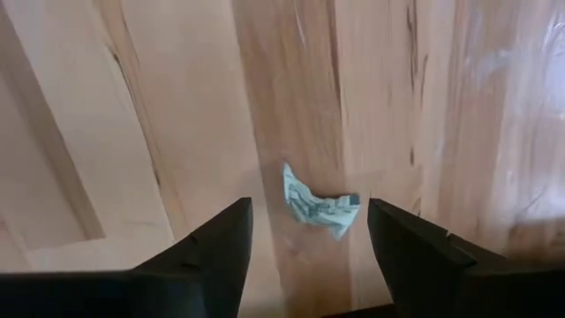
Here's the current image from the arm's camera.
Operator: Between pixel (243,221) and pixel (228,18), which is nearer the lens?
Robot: pixel (243,221)
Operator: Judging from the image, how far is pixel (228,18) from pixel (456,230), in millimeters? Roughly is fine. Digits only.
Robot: 180
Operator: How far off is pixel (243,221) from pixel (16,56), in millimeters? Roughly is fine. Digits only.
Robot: 123
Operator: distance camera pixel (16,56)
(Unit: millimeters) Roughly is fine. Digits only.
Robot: 120
